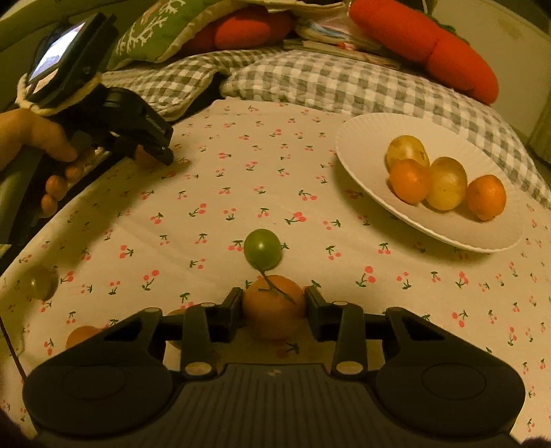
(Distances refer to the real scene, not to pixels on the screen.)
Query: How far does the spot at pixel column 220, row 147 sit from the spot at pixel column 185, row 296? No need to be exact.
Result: ~19 centimetres
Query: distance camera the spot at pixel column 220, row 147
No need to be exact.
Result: ~29 centimetres
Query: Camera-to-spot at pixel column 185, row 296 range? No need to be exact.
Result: ~17 centimetres
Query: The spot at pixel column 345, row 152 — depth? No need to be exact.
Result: ~21 centimetres
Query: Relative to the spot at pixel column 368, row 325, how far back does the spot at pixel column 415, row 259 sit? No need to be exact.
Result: ~9 centimetres
